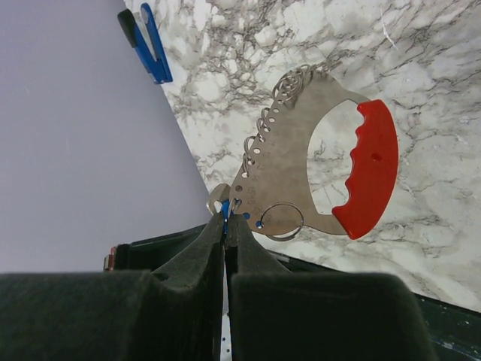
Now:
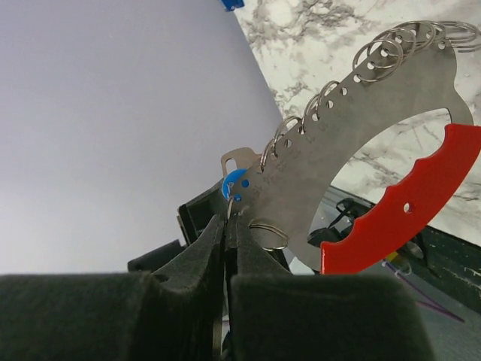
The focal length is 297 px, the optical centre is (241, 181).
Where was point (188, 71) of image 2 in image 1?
[111, 133]
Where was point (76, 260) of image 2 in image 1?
out of view
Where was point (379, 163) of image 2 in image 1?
hidden
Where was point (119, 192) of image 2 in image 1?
[14, 261]
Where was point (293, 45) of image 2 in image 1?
[219, 117]
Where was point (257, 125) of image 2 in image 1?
[178, 188]
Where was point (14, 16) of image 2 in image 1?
out of view
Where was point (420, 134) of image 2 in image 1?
[329, 192]
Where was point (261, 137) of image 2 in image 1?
[183, 200]
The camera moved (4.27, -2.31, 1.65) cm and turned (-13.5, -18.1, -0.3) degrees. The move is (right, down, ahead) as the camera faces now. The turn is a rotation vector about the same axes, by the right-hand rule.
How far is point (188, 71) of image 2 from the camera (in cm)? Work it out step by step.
In image 1: (111, 133)
Lens distortion: small
With the camera's turn undone = (111, 133) rotated by (13.5, 18.1, 0.3) degrees = (208, 63)
Disparity in x = 208 − 188 = 20 px
Pixels from centre = 208 − 241 = -33 px
Depth = (focal length × move right − pixels from centre × move ahead) / disparity = (297 × 4.27 − (-33) × 1.65) / 20 = (1268.19 − (-54.45)) / 20 = 1322.64 / 20 = 66.1 cm
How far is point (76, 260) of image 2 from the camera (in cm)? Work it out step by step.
In image 1: out of view, so can't triangulate
Depth ≈ 70.0 cm
